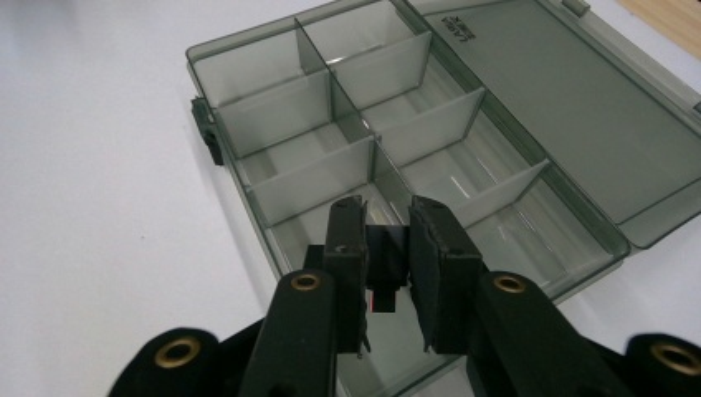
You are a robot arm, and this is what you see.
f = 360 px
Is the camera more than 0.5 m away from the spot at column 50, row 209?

No

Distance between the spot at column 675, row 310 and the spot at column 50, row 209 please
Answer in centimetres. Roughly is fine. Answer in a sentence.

From the spot at column 675, row 310 to the spot at column 50, row 209 it is 33 cm.

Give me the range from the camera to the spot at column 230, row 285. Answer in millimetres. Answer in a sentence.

Looking through the camera, the spot at column 230, row 285 is about 178 mm away.

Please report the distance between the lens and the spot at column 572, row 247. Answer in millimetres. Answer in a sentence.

The spot at column 572, row 247 sits 182 mm from the camera.

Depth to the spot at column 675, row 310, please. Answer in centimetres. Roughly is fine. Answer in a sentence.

The spot at column 675, row 310 has a depth from the camera of 17 cm.

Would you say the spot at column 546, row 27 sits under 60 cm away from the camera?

Yes

